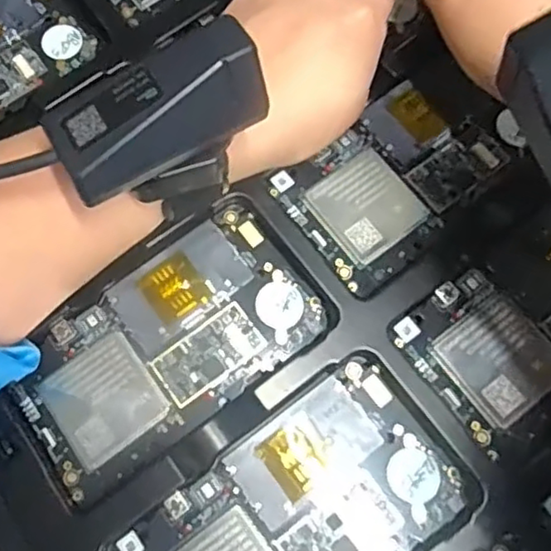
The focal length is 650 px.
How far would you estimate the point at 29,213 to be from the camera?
0.219m

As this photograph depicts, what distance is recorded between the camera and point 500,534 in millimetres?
272

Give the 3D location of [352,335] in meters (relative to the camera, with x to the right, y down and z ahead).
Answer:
(0.031, 0.024, 0.283)

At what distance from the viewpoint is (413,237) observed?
29.8cm

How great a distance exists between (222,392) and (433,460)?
0.283 feet

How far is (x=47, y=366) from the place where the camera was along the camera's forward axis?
26.9cm

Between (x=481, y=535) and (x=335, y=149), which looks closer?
(x=481, y=535)

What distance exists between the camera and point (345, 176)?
0.301 meters

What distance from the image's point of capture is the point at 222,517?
262mm

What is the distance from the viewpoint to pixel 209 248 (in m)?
0.284

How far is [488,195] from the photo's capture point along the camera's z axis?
0.306m

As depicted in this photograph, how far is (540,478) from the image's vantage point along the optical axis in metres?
0.279

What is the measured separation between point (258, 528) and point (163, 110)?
0.537ft

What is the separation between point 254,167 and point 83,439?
0.130m

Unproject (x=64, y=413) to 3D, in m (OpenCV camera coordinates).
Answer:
(-0.087, 0.056, 0.265)

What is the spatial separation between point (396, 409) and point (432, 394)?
16 mm

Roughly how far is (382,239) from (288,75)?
84 millimetres

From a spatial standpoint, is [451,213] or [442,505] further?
[451,213]

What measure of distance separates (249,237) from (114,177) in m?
0.100

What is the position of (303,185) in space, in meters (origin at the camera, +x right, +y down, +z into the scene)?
(0.012, -0.041, 0.299)

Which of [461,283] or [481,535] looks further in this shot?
[461,283]
